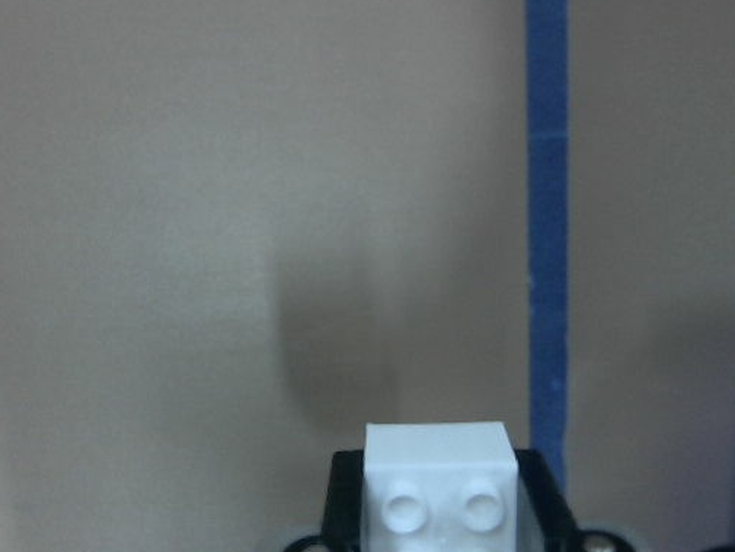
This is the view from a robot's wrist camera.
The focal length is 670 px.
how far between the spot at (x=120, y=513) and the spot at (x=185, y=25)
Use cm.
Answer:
approx 13.0 centimeters
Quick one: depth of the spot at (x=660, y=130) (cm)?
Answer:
About 16.1 centimeters from the camera.
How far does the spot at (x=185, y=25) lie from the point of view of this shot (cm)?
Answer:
The spot at (x=185, y=25) sits about 15.8 centimeters away.
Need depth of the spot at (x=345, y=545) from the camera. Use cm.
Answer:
The camera is 11.9 centimeters from the spot at (x=345, y=545).
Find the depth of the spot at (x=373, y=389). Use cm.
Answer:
Its depth is about 17.8 centimeters.
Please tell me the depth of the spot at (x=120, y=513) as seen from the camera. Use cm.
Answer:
Approximately 18.8 centimeters.
